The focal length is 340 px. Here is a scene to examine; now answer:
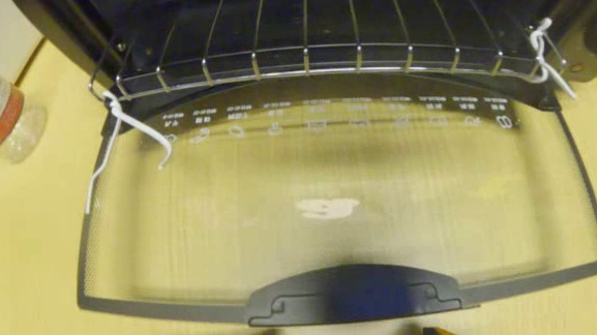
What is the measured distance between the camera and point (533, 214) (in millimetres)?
159

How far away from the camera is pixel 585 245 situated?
0.145 m

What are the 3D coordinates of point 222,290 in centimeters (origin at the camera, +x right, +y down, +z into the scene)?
(-4.2, 7.3, 16.2)

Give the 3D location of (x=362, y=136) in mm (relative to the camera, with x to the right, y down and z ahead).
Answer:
(37, -21, 189)

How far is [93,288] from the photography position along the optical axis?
16.7 cm

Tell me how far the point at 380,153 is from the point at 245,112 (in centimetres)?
8.7

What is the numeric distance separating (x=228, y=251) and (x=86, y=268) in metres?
0.103

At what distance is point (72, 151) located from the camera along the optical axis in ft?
0.706

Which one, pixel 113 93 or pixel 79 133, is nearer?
pixel 113 93

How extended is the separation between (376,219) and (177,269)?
11.5 cm

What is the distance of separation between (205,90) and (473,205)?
17.5 cm

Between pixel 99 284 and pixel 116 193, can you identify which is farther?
pixel 116 193

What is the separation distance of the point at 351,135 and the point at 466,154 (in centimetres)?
7.0

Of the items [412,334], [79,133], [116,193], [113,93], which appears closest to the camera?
[412,334]

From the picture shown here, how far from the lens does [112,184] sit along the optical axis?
0.196 meters

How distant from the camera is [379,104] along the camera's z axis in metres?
0.196

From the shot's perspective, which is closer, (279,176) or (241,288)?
(241,288)

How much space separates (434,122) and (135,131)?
7.71 inches

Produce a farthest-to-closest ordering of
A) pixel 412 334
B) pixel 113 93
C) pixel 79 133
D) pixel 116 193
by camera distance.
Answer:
pixel 79 133 → pixel 116 193 → pixel 113 93 → pixel 412 334

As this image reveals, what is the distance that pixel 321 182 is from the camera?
0.181m

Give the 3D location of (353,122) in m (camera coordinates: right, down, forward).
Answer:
(0.032, -0.031, 0.193)

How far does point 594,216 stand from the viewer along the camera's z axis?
0.152 meters

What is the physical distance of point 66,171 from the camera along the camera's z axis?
20.9 centimetres
